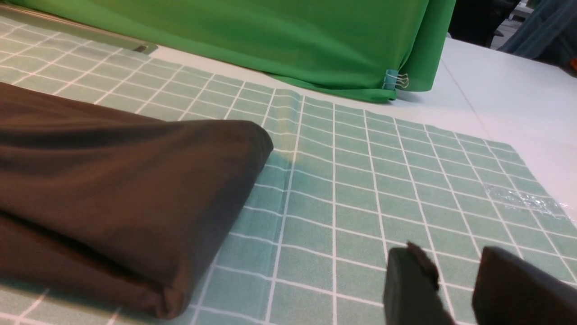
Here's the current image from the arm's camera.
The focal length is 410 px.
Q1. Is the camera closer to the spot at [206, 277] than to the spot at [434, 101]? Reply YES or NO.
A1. YES

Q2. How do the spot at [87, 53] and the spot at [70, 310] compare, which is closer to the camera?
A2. the spot at [70, 310]

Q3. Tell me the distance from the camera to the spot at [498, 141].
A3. 638 mm

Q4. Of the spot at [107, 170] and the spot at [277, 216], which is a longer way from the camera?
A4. the spot at [277, 216]

